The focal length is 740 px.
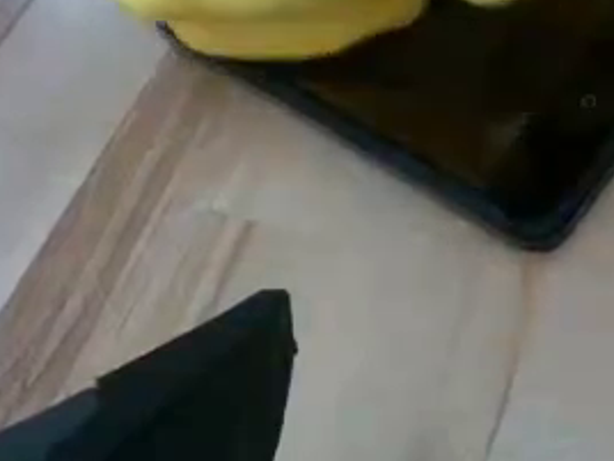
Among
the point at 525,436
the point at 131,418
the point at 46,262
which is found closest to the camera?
the point at 131,418

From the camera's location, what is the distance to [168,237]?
22.4 cm

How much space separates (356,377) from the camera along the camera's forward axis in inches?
7.30

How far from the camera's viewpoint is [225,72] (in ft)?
0.792

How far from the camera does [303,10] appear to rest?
0.585 ft

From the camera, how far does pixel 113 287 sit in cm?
22.1

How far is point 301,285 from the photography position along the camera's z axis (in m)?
0.203

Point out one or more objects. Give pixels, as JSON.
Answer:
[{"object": "black smartphone", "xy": [505, 92]}]

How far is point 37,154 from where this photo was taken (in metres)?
0.255

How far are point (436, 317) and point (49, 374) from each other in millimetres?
103

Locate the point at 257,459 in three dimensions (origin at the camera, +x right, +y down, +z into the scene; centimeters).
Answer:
(-0.6, 2.8, 9.6)

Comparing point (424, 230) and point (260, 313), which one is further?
point (424, 230)

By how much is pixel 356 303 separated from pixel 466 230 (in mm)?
34

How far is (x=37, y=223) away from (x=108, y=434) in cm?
18.3

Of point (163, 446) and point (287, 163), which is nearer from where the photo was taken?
point (163, 446)

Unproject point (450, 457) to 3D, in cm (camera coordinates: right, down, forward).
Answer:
(3.3, 5.2, 16.8)

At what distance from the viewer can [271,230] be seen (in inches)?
8.44

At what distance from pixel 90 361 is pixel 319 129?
0.088 meters
